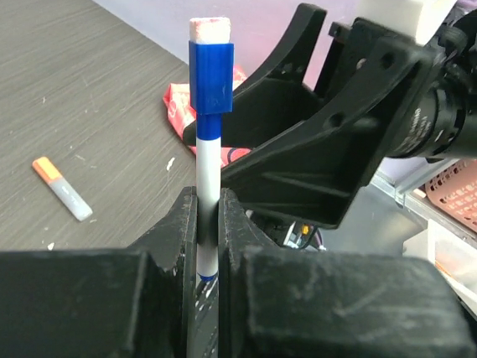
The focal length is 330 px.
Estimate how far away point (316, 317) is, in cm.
3.1
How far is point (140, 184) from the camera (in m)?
0.537
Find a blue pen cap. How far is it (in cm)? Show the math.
Position in the image: (210, 59)
Edges: (211, 44), (211, 113)
Apparent span = 113 − 44 = 69 px
Real span ≈ 2.2 cm
Distance from the camera = focal length × real span / apparent span = 330 × 2.2 / 69 = 10.5 cm
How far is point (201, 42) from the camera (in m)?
0.102
